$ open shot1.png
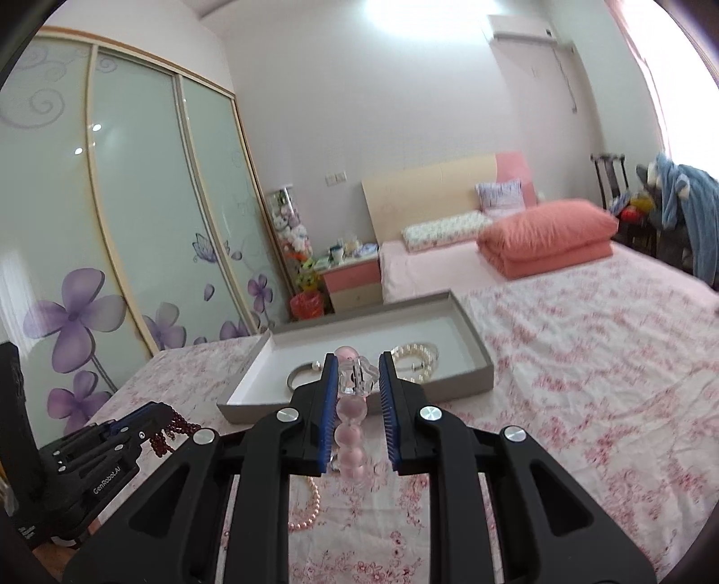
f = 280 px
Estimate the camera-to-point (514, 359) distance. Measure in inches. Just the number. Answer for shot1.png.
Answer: 10.9
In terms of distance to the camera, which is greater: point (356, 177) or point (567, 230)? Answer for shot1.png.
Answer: point (356, 177)
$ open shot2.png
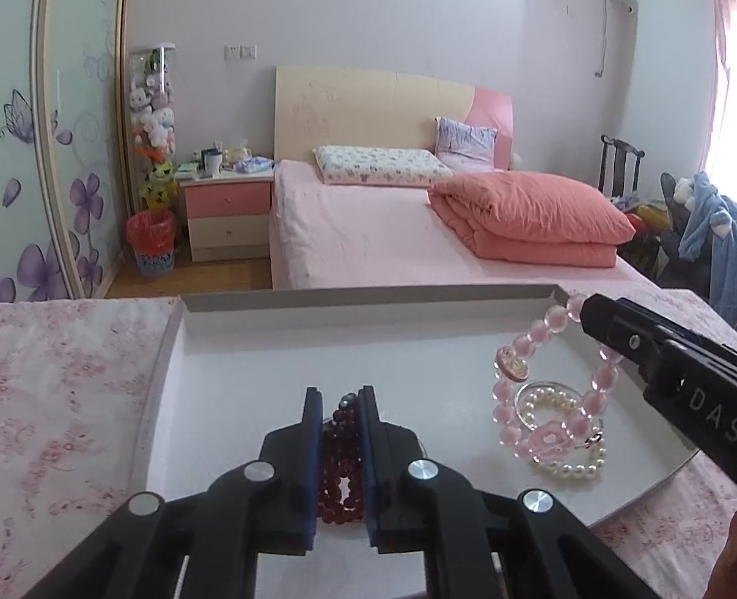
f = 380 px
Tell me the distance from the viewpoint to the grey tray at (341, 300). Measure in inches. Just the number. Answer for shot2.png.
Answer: 10.7
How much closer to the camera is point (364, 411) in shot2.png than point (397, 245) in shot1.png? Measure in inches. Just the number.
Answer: 80.2
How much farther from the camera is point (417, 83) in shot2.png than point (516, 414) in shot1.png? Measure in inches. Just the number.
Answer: 66.1
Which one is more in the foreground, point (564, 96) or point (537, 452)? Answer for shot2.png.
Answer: point (537, 452)
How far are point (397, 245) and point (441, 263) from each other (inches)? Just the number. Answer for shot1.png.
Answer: 26.2
